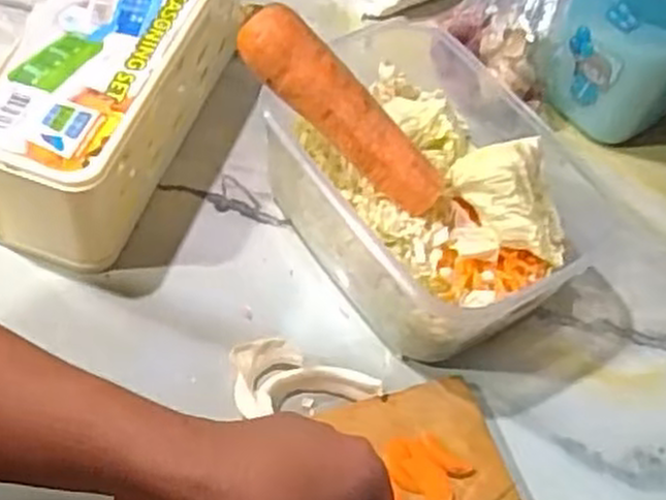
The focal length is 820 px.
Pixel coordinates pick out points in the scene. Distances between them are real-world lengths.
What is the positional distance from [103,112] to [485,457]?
0.29 metres

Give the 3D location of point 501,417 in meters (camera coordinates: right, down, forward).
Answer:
(0.095, 0.098, 0.490)

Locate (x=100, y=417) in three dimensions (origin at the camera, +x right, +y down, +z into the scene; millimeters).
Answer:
(-97, 70, 326)

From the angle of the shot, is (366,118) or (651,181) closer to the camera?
(366,118)

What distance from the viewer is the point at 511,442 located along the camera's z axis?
0.48 m

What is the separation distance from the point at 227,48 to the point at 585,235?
0.28 meters

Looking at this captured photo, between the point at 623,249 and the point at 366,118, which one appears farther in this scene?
the point at 623,249

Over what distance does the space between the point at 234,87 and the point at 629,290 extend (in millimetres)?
303

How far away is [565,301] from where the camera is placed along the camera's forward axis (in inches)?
21.41

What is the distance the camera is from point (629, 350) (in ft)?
1.75

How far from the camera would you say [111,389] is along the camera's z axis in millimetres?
338

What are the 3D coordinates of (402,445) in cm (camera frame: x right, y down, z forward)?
(3.6, 10.7, 45.0)

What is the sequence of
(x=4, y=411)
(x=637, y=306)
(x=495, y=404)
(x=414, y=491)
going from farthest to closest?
1. (x=637, y=306)
2. (x=495, y=404)
3. (x=414, y=491)
4. (x=4, y=411)

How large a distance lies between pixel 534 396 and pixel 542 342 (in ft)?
0.12

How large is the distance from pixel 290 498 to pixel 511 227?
0.22 m

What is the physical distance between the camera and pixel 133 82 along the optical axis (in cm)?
47.4

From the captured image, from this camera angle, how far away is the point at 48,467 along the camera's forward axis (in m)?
0.33

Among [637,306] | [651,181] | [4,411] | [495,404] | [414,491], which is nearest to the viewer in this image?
[4,411]

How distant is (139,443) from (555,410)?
10.61 inches

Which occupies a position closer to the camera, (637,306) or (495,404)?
(495,404)

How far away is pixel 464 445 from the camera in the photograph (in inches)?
18.05

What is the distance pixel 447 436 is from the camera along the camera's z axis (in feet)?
1.51

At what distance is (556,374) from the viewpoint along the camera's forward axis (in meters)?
0.52
